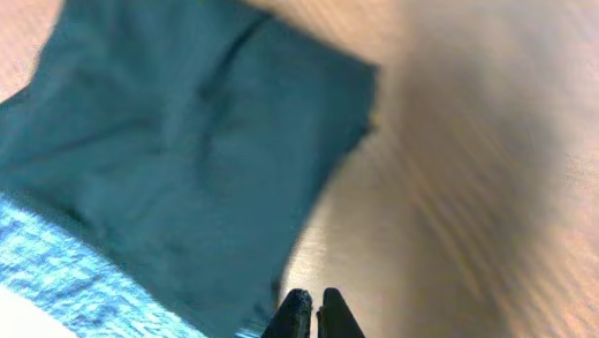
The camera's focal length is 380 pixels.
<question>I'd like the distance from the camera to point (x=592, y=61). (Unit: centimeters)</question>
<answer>26.6 centimeters.</answer>
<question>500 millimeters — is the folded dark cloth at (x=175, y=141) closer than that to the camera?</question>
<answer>Yep.</answer>
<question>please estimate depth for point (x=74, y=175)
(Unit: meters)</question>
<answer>0.230 meters.</answer>
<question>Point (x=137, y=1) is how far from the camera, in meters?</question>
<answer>0.250 meters.</answer>
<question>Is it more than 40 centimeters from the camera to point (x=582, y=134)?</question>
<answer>Nope.</answer>
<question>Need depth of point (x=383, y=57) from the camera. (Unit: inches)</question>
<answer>10.1 inches.</answer>
